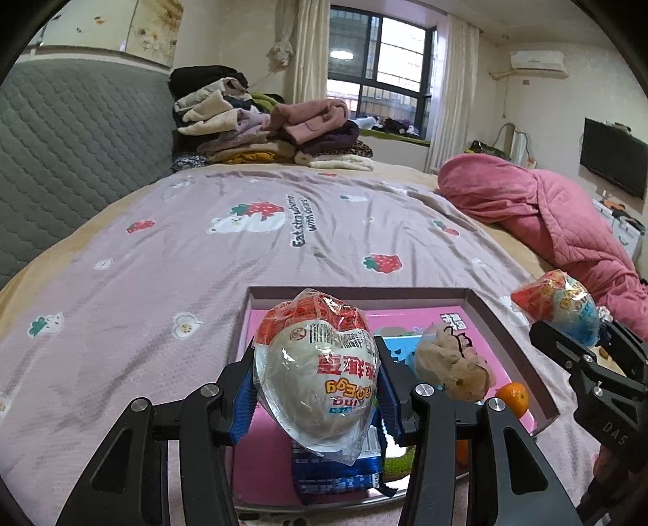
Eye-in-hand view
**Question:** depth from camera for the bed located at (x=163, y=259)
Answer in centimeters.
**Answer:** 33.7

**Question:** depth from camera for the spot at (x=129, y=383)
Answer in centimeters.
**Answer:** 16.9

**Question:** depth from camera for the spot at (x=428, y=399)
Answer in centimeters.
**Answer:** 7.0

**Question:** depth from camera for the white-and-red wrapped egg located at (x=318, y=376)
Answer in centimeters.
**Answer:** 7.6

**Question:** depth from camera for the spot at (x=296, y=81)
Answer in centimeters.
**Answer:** 187.9

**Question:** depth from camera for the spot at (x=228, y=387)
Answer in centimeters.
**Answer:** 7.7

